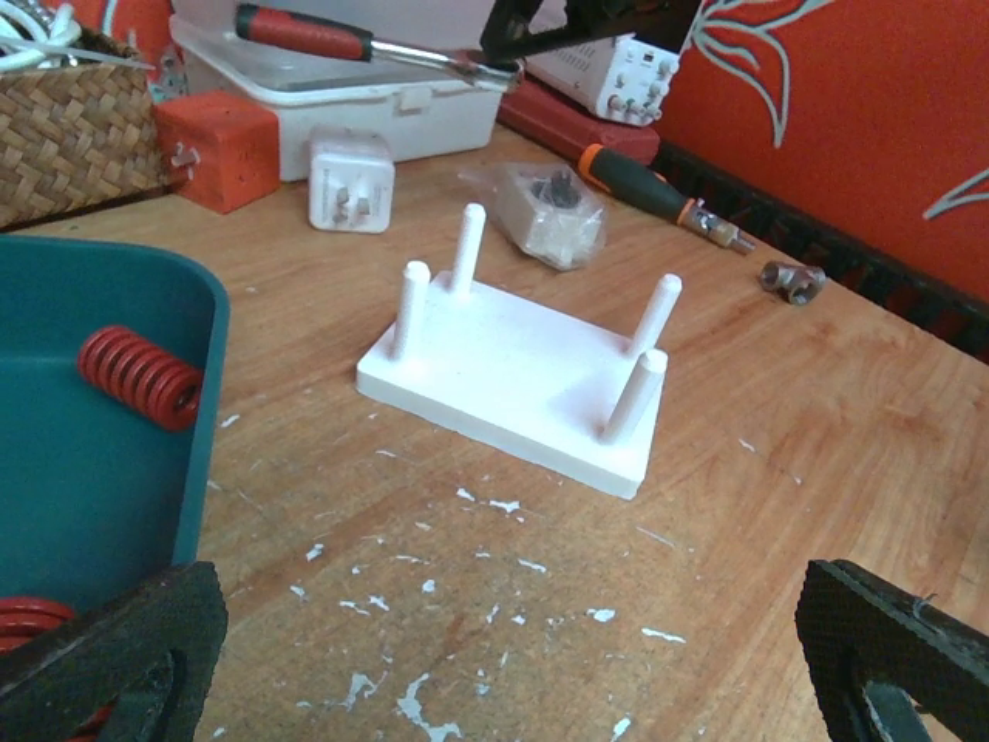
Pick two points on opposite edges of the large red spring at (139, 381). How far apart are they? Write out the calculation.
Actual span: about 2.8 cm
Endpoints: (126, 404), (159, 348)
Span in pixels = sqrt((159 - 126)^2 + (404 - 348)^2) = 65 px
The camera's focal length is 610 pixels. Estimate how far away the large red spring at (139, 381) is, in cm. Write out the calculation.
Depth = focal length * actual span / span in pixels = 610 * 2.8 / 65 = 26.3 cm
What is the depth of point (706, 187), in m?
0.674
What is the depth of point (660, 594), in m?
0.270
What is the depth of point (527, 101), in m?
0.652
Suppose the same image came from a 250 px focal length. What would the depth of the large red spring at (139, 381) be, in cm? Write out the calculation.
Depth = focal length * actual span / span in pixels = 250 * 2.8 / 65 = 10.8 cm
